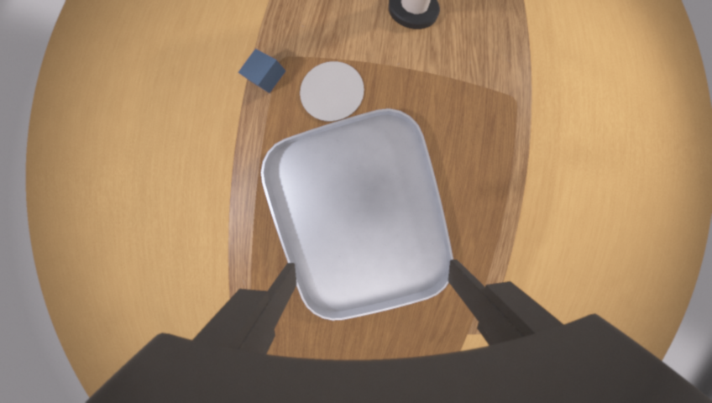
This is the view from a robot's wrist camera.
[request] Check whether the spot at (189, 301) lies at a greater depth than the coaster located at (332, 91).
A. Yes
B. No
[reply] A
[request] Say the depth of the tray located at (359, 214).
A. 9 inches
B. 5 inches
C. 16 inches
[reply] C
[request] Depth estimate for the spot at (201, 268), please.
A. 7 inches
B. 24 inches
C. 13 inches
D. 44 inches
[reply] D
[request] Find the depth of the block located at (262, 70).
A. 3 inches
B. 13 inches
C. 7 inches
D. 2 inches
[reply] B
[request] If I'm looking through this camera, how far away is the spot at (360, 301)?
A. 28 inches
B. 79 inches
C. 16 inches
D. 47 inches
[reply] C
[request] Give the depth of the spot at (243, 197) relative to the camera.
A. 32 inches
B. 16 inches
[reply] B
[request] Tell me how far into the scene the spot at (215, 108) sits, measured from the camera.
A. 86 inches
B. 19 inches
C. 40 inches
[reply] C
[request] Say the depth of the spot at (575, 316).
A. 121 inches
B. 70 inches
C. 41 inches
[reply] C
